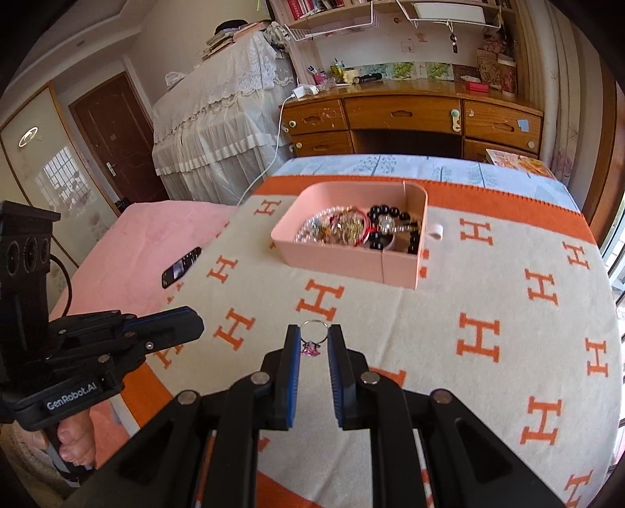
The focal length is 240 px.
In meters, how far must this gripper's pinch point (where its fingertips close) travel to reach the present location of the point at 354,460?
0.123

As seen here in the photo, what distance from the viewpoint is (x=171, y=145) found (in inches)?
57.28

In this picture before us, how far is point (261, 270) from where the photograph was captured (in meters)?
0.320

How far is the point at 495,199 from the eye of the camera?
0.921 ft

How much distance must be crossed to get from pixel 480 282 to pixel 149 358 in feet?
1.442

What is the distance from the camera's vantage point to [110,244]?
1.068 meters

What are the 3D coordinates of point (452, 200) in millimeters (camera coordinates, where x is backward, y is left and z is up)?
(-304, -207, 103)

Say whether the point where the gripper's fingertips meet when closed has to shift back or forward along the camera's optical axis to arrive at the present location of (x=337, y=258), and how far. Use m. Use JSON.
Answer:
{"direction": "forward", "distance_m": 0.124}

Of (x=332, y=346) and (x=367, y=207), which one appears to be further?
(x=367, y=207)

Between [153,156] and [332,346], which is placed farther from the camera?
[153,156]

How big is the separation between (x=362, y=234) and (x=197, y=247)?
0.587 metres

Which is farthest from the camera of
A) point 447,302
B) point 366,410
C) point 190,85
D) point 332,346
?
point 190,85

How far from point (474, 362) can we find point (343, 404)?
0.551 feet

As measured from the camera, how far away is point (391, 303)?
0.764 feet

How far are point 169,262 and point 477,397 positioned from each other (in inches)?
32.28

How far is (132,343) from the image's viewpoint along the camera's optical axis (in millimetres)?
97

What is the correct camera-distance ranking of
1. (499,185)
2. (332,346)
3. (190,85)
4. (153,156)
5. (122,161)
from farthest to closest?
(122,161) → (153,156) → (190,85) → (499,185) → (332,346)

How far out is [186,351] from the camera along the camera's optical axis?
264 millimetres

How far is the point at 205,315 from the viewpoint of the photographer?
0.967 feet

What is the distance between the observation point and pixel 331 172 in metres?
0.451

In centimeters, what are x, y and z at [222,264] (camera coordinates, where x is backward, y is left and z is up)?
(-35.4, 14.1, 0.7)

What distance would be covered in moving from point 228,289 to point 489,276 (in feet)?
1.074

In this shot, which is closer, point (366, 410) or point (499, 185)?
point (366, 410)

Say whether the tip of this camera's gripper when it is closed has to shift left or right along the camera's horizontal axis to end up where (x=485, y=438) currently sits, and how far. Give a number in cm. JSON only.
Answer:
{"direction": "right", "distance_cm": 4.8}

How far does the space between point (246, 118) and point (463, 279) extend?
3.985ft

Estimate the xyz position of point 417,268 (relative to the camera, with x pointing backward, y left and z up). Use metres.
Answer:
(-0.210, -0.098, 0.001)

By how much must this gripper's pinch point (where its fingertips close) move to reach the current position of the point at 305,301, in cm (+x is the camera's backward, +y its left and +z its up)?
(-13.6, 1.0, 0.0)
